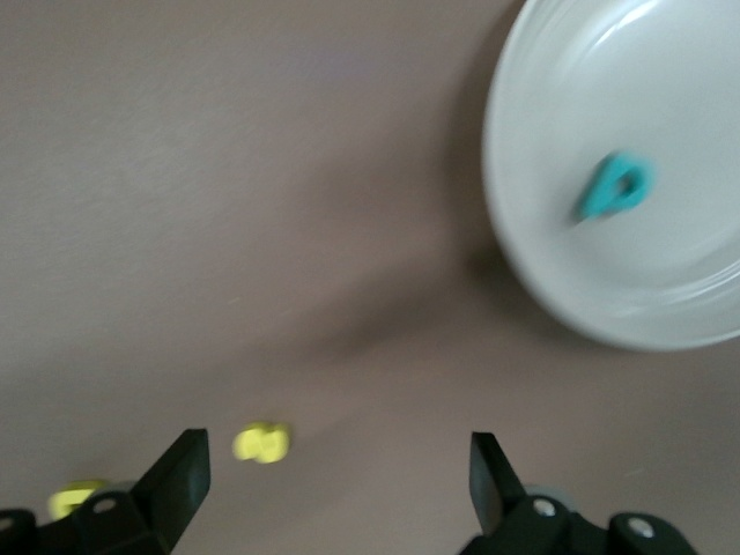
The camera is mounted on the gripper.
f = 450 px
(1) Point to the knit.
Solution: I don't see the knit anywhere in the frame.
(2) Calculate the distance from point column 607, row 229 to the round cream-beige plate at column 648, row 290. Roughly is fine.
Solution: About 4 centimeters apart.
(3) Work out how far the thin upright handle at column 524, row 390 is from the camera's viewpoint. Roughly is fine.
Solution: The camera can't see the thin upright handle from here.
